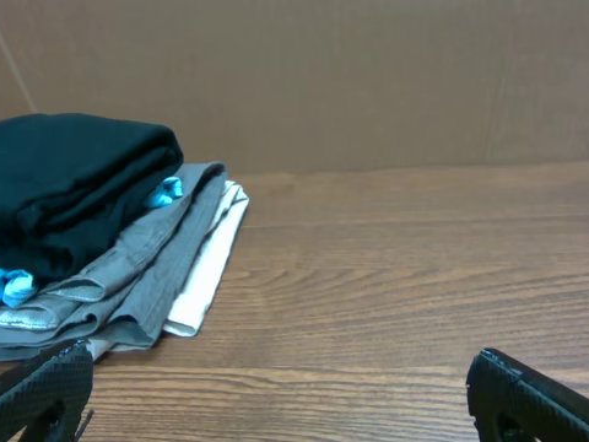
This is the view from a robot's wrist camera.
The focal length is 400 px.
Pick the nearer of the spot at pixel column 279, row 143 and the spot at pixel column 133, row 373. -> spot at pixel column 133, row 373
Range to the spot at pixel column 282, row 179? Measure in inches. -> 23.6
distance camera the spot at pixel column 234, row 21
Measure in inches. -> 20.1
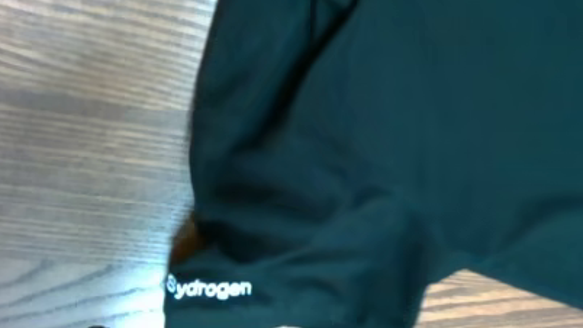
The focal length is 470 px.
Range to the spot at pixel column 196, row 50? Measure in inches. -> 9.5
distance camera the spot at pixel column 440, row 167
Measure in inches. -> 11.3
